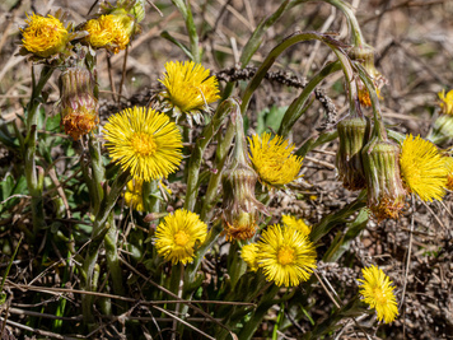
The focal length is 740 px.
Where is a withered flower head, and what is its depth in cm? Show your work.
Pixel: (241, 201)
Edge pixels: (239, 158), (242, 240)
Apparent size = sqrt((242 - 239)^2 + (240 - 158)^2) = 82 px
Physical size ≈ 2.8 cm
Distance = focal length * physical size / apparent size = 740 * 2.8 / 82 = 25.3 cm
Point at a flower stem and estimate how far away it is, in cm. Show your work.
Pixel: (31, 152)
Edge pixels: (33, 240), (42, 68)
Apparent size = sqrt((42 - 33)^2 + (240 - 68)^2) = 172 px
Physical size ≈ 6.9 cm
Distance = focal length * physical size / apparent size = 740 * 6.9 / 172 = 29.7 cm
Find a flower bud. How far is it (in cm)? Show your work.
Pixel: (383, 180)
Edge pixels: (378, 139), (387, 218)
Apparent size = sqrt((387 - 378)^2 + (218 - 139)^2) = 80 px
Physical size ≈ 2.7 cm
Distance = focal length * physical size / apparent size = 740 * 2.7 / 80 = 25.0 cm
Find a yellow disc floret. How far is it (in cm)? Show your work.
Pixel: (144, 143)
Edge pixels: (108, 119), (177, 164)
Apparent size = sqrt((177 - 108)^2 + (164 - 119)^2) = 82 px
Physical size ≈ 2.9 cm
Distance = focal length * physical size / apparent size = 740 * 2.9 / 82 = 26.2 cm
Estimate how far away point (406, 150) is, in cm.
26.1
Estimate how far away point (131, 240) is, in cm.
31.8
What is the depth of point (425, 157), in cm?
26.4
